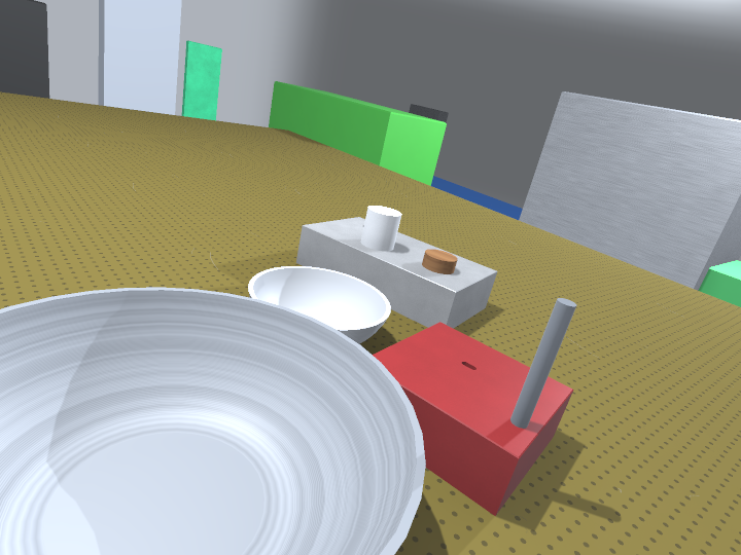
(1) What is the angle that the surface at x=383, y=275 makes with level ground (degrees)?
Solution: 90
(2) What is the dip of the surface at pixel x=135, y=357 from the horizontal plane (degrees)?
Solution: 50
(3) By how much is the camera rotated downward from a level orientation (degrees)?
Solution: 21
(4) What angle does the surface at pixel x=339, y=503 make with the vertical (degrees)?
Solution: 48
